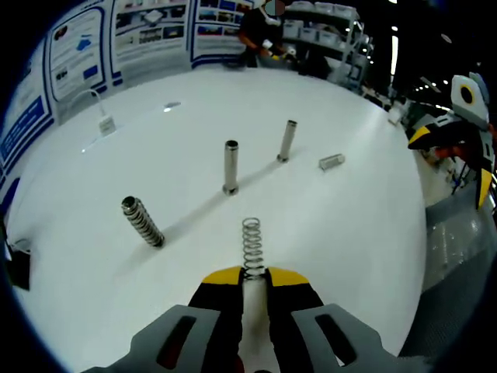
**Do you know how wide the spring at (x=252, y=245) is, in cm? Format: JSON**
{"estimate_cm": 1.6}

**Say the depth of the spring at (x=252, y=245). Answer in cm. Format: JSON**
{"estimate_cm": 13.7}

